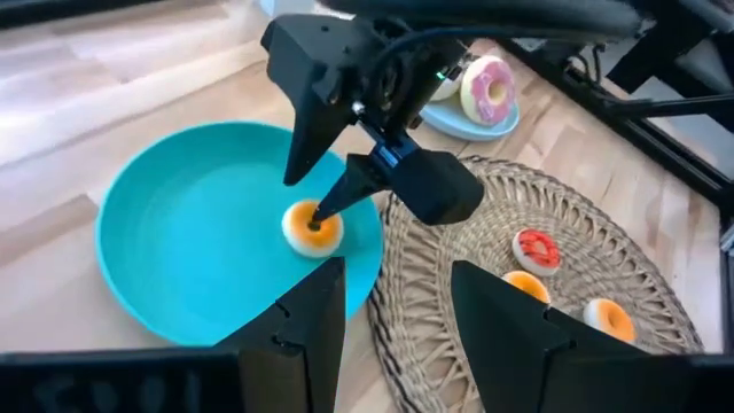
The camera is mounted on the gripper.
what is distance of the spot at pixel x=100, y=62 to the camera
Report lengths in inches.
The camera is 12.9 in from the spot at pixel x=100, y=62.
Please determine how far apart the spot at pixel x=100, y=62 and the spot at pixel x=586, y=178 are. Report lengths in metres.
It's about 0.572 m.
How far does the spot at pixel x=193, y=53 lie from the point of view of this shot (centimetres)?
About 37.5 cm from the camera.
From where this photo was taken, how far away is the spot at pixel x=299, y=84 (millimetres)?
Maybe 191 mm.
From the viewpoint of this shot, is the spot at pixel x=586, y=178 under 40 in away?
Yes.
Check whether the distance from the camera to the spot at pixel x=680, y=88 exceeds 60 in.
No.
